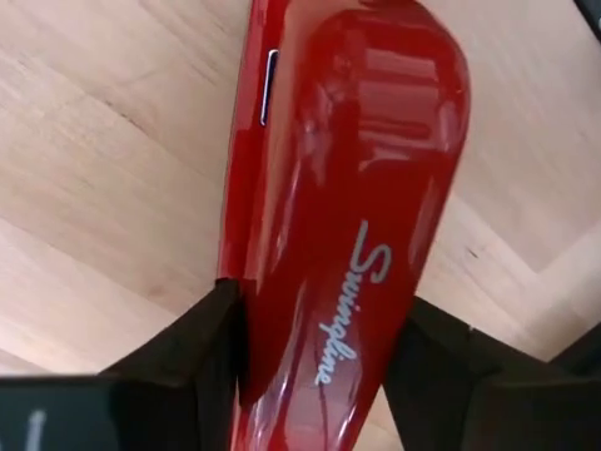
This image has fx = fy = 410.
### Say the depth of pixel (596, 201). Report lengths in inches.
6.4 in

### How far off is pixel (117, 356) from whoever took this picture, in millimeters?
145 mm

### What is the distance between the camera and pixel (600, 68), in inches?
5.5 in

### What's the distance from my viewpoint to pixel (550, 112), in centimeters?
14.1 cm

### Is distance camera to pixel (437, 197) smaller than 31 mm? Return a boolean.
false

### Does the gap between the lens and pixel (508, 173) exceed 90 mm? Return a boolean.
true

